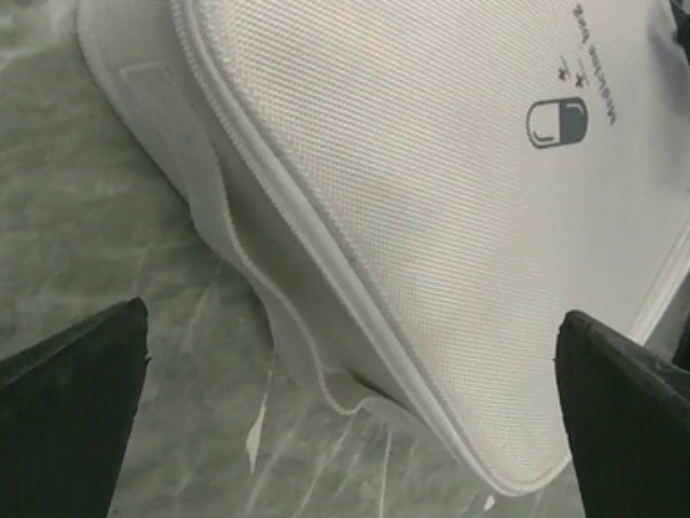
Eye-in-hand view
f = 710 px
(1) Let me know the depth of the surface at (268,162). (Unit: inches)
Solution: 7.5 inches.
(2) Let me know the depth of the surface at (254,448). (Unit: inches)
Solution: 12.3 inches.
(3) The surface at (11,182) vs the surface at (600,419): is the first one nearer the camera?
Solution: No.
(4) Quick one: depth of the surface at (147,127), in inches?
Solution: 9.6 inches.
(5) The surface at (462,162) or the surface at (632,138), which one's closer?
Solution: The surface at (462,162).
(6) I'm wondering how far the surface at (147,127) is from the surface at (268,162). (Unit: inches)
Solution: 2.9 inches.
